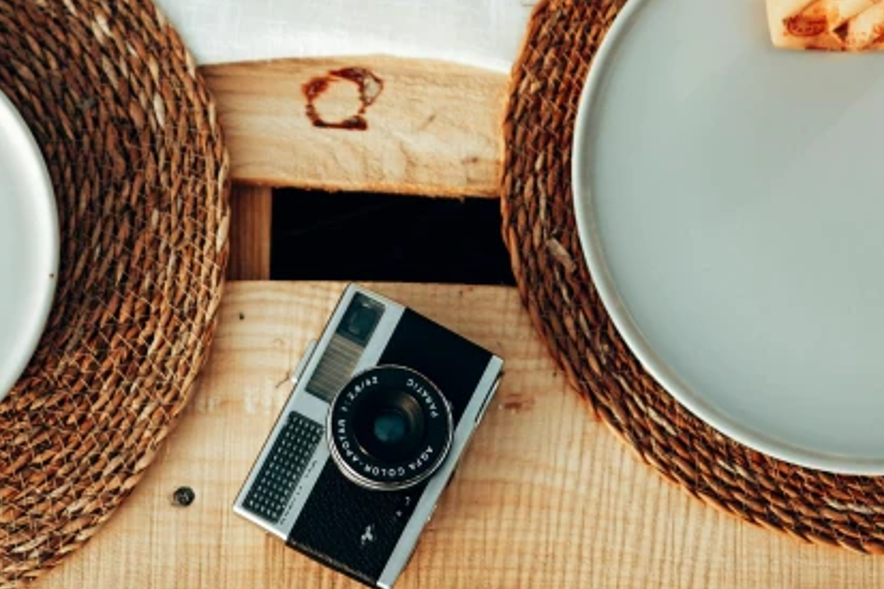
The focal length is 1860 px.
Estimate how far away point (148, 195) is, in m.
0.825
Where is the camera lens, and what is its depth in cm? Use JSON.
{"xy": [390, 427], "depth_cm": 79.9}
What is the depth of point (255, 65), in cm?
84.9
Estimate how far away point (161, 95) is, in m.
0.833
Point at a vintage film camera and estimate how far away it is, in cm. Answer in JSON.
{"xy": [369, 438], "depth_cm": 79.5}
